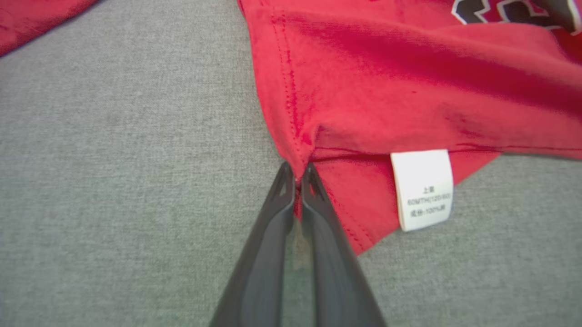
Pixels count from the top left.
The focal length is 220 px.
> Point to a white care label, then give the depth in inches.
(425, 188), 4 inches
